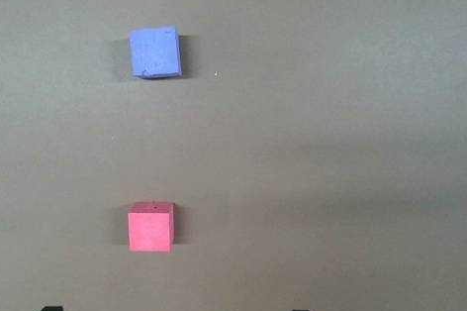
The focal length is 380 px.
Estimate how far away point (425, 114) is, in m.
0.568
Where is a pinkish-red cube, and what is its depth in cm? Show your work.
Position in the image: (151, 219)
Edge pixels: (150, 202), (150, 251)
Size in the image = 251 - 202 = 49 px
Real size ≈ 7.3 cm
Distance from the camera = focal length * real size / size in the image = 380 * 7.3 / 49 = 56.6 cm
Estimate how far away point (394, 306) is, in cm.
63.7
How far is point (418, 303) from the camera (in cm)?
63.4
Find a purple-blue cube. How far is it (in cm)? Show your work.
Position in the image: (155, 57)
Edge pixels: (153, 28), (157, 77)
Size in the image = sqrt((157 - 153)^2 + (77 - 28)^2) = 49 px
Real size ≈ 6.2 cm
Distance from the camera = focal length * real size / size in the image = 380 * 6.2 / 49 = 48.1 cm
